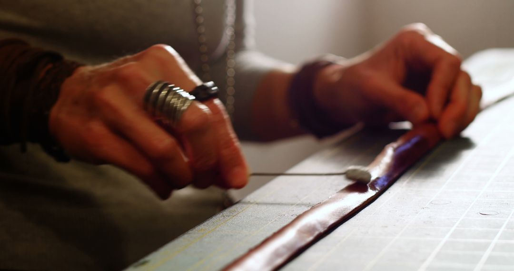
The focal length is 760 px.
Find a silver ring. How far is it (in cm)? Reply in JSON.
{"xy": [166, 102], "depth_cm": 39.8}
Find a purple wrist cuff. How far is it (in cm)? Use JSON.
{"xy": [309, 102], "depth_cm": 67.3}
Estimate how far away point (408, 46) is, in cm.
60.1
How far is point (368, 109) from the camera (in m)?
0.628
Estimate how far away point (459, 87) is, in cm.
57.2
